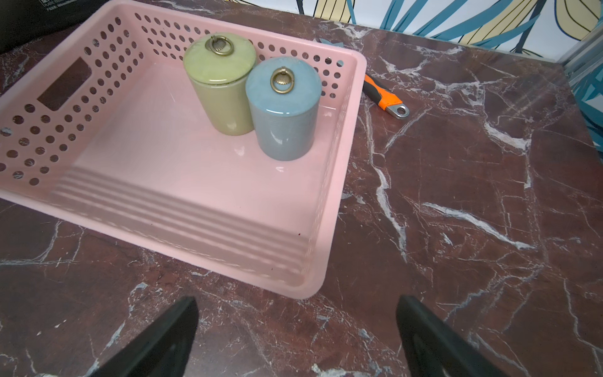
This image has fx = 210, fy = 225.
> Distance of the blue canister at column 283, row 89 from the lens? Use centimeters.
about 20.7 cm
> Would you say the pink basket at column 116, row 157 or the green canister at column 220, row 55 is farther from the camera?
the pink basket
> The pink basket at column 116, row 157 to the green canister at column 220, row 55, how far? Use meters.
about 0.191 m
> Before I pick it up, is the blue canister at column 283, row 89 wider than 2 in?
yes
